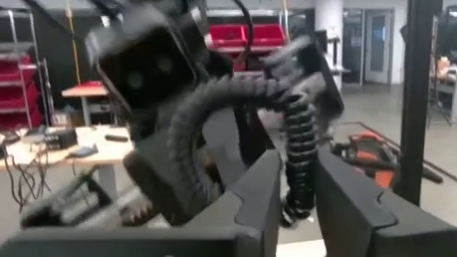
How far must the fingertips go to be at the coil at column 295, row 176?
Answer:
8 millimeters
